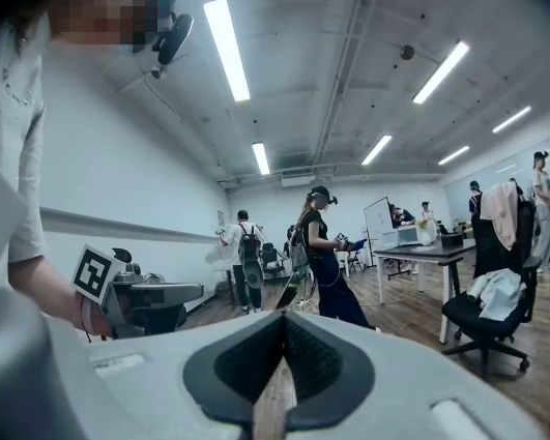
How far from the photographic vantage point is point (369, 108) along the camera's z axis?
2780 millimetres

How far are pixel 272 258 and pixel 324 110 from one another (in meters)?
3.991

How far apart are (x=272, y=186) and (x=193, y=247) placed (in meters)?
3.112

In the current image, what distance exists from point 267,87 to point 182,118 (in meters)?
1.463

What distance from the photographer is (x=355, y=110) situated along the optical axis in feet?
9.482

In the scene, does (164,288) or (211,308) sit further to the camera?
(211,308)

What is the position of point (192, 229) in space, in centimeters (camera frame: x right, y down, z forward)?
(-167.0, 17.0, 297.2)

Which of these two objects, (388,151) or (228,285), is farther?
(388,151)

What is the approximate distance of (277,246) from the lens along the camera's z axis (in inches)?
184.38

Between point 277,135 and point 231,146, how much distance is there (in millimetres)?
1084

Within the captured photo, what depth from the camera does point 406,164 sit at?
14.437ft

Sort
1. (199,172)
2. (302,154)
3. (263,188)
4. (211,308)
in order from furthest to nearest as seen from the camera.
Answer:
(263,188), (302,154), (199,172), (211,308)

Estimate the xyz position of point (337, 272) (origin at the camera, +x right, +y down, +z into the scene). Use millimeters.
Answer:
(539, 457, 1248)

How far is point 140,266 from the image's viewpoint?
1.654 m

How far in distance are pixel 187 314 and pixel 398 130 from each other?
6.607 meters

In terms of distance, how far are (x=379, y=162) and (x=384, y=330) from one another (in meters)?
5.198

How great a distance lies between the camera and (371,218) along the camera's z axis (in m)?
3.823

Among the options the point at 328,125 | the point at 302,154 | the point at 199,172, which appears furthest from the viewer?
the point at 302,154

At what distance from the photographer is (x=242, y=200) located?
5094 millimetres

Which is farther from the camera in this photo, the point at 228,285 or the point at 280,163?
the point at 280,163

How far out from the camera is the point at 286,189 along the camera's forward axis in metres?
5.041

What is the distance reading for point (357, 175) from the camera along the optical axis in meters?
4.562

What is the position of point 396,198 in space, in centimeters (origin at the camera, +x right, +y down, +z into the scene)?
(419.7, -82.8, 457.8)
